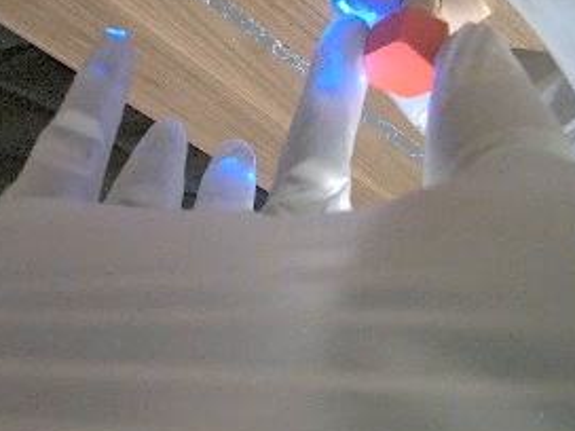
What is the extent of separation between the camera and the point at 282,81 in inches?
16.78

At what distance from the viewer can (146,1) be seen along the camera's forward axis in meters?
0.379

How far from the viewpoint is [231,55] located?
413mm

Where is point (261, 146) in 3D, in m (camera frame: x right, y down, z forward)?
(-0.034, -0.076, 0.550)

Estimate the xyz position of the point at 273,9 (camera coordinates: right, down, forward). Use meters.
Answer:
(-0.012, -0.144, 0.348)

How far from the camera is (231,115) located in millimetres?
505

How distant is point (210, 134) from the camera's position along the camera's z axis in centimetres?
56.1

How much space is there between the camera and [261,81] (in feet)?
1.427

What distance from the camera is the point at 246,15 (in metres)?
0.362

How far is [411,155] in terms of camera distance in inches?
18.53

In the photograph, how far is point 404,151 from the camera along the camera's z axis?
467mm
